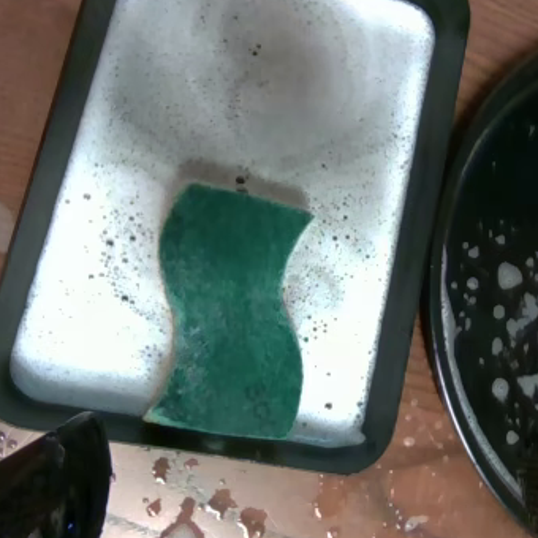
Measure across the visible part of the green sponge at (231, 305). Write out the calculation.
Real size ≈ 11.2 cm
Edge pixels: (222, 434), (239, 191)
Size in the image = √((239 - 222)² + (434 - 191)²) = 244 px
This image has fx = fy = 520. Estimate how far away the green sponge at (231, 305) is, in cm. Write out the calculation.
Distance from the camera = focal length × real size / size in the image = 520 × 11.2 / 244 = 23.9 cm
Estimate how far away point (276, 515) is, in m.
0.273
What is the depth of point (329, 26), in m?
0.284
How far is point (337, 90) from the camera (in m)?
0.285
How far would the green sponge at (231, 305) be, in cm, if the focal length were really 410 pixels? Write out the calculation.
Distance from the camera = focal length × real size / size in the image = 410 × 11.2 / 244 = 18.8 cm
